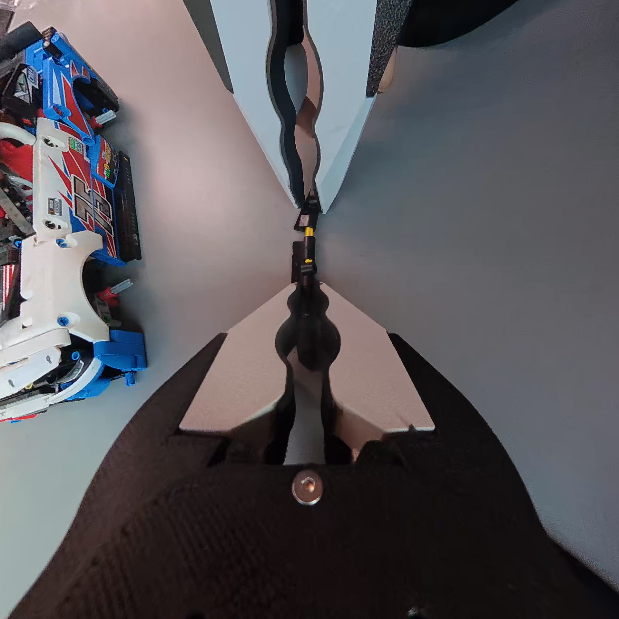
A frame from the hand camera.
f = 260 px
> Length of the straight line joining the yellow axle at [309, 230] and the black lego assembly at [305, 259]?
1.9 cm
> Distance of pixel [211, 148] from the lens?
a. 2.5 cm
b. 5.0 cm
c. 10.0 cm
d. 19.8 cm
d.
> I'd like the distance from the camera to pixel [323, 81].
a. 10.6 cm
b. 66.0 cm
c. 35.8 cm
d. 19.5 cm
a.
